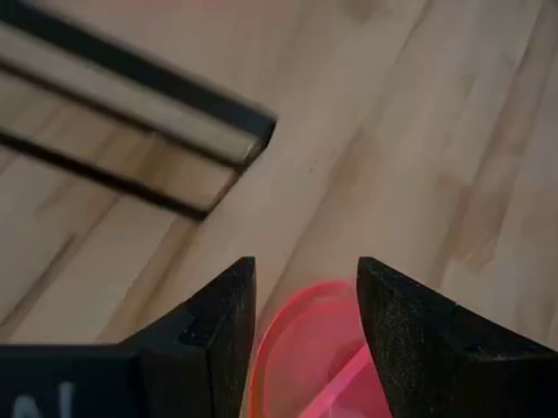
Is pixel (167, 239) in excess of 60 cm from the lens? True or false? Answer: False
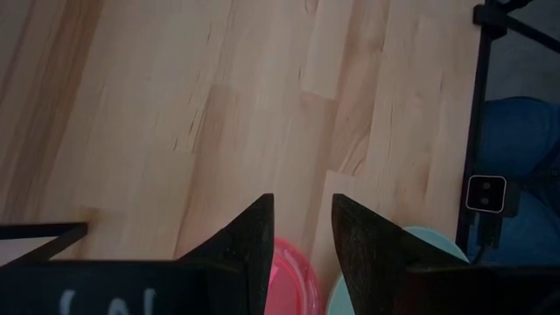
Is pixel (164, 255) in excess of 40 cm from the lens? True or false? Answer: False
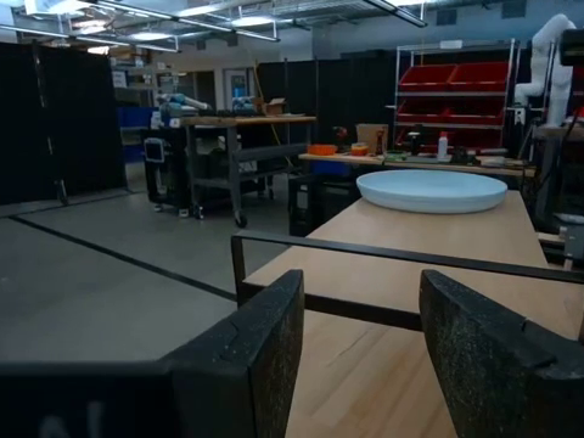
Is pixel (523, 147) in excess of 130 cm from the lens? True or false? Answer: True
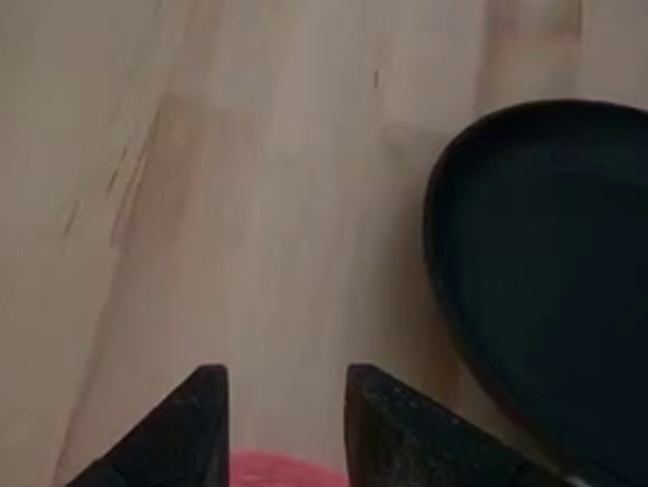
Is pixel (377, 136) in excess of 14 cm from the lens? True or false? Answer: True
